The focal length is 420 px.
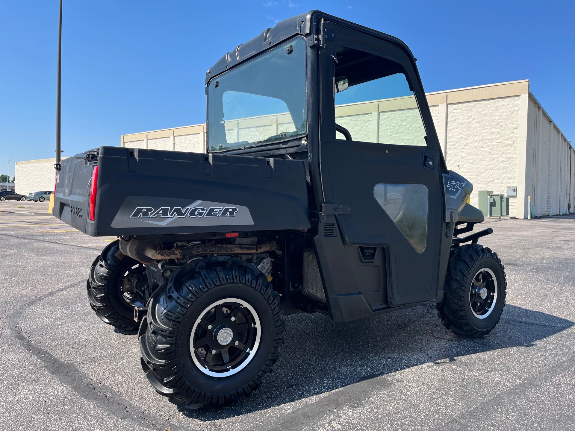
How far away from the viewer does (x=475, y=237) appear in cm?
437

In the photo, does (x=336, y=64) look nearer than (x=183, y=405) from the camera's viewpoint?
No

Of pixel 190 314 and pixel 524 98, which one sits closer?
pixel 190 314

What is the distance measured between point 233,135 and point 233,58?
0.68m

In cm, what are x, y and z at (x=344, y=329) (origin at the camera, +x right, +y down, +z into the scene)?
(58, 115, 429)

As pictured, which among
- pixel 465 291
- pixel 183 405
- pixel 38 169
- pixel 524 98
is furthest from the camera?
pixel 38 169

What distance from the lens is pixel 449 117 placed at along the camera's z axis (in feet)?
94.2

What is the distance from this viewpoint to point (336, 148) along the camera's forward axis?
3.06 m

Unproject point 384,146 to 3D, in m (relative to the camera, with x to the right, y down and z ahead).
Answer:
(0.76, -0.54, 3.32)

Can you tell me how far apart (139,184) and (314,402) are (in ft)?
5.81

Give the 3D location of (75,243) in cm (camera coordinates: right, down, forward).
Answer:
(-528, 70, 1059)

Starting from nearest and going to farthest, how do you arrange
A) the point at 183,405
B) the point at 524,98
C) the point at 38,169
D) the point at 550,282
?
1. the point at 183,405
2. the point at 550,282
3. the point at 524,98
4. the point at 38,169

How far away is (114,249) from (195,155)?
1.86 m

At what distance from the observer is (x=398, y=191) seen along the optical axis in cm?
342

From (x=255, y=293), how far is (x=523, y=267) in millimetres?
7372

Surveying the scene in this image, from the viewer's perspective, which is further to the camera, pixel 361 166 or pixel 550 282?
pixel 550 282

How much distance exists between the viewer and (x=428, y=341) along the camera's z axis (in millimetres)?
3996

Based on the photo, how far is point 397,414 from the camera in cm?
264

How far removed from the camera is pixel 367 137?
3.28 m

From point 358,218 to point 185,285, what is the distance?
134 centimetres

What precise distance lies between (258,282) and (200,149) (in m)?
41.2

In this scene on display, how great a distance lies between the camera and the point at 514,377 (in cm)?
320

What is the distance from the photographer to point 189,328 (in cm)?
259
